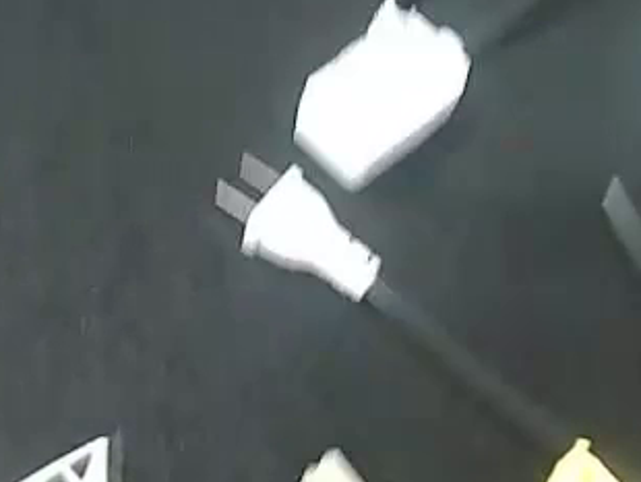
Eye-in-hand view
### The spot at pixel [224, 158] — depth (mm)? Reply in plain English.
Measured from the camera, the spot at pixel [224, 158] is 283 mm away.

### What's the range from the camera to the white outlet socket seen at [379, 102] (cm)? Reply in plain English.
Along the camera's viewing axis, the white outlet socket seen at [379, 102] is 28.1 cm out.

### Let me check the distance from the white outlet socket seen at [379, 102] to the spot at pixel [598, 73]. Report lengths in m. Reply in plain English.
Measured point to point, the white outlet socket seen at [379, 102] and the spot at pixel [598, 73] are 0.081 m apart.

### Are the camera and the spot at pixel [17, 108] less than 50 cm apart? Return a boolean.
True

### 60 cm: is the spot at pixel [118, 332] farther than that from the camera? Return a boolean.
False

